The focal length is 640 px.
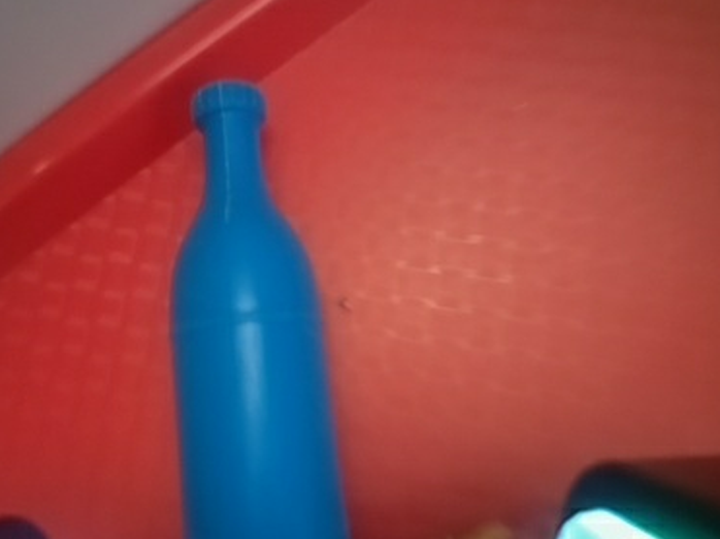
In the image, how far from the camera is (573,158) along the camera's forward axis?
0.185m

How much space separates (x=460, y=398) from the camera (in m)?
0.175

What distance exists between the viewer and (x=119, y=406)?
6.96 inches

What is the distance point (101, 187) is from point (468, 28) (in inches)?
4.66

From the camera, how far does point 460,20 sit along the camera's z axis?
19.3 centimetres

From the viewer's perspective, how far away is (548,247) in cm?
18.1

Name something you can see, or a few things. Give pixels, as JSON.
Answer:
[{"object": "blue bottle", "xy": [247, 390]}]

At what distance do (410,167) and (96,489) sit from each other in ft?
0.422

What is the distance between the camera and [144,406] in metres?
0.176

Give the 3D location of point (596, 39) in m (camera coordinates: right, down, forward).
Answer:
(0.068, -0.066, 0.188)

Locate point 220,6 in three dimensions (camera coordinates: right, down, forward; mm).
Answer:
(-40, -76, 185)

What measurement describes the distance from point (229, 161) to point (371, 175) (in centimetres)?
4.3

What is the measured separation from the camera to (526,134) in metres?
0.187

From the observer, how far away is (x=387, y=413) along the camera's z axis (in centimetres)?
17.4

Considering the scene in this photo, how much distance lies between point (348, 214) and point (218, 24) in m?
0.066
